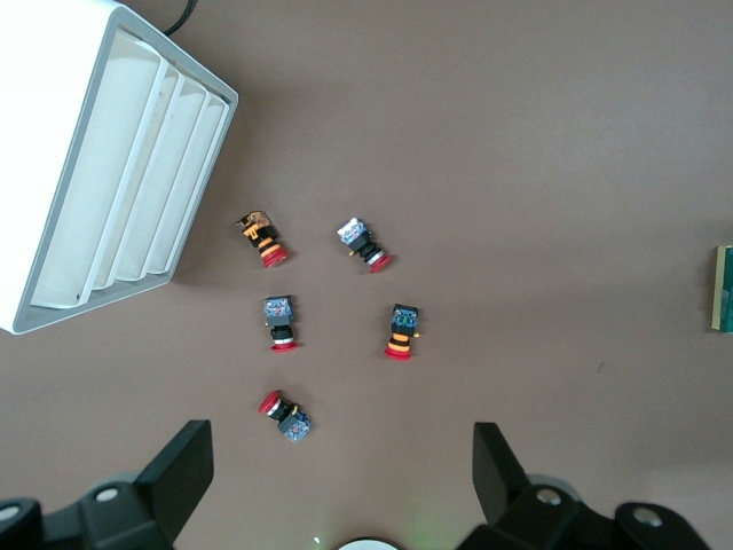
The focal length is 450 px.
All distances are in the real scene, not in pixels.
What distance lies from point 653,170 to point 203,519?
858 mm

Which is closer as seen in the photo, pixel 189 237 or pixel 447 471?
pixel 189 237

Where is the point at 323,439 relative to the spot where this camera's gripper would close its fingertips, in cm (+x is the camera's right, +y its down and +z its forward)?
(-6.1, 18.3, 51.7)

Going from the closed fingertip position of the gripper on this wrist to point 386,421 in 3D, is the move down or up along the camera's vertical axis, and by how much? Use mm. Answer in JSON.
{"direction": "down", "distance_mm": 152}

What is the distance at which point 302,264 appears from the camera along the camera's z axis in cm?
63.9

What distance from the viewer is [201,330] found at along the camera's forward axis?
0.658 meters

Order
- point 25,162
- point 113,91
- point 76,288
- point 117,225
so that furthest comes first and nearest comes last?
point 117,225, point 76,288, point 113,91, point 25,162

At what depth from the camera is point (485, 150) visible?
0.610 metres

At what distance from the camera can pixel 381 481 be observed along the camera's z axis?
690mm

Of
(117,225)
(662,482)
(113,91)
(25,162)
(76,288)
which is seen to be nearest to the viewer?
(25,162)

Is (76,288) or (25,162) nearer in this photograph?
(25,162)

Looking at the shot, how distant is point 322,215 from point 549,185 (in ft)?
1.049

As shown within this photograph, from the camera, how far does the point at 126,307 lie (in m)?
0.655

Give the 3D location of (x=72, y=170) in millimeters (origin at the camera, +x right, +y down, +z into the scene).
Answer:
(-239, -88, 354)

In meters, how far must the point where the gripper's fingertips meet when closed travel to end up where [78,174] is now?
0.347

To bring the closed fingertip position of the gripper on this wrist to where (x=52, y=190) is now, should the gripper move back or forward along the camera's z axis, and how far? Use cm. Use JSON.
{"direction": "forward", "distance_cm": 18.1}

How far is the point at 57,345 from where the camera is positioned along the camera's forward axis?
66.6cm

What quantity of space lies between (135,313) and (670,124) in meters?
0.805

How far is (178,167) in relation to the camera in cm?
53.6

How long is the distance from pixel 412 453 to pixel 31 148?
0.600m

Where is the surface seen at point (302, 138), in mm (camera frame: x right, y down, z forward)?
(-93, -195, 611)

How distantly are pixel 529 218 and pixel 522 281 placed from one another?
90 mm

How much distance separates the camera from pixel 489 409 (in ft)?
2.190

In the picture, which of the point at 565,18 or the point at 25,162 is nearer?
the point at 25,162

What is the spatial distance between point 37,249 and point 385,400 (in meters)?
0.476

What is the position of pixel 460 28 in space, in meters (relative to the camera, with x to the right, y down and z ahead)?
(0.121, -0.335, 0.586)

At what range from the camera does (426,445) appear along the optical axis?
2.227ft
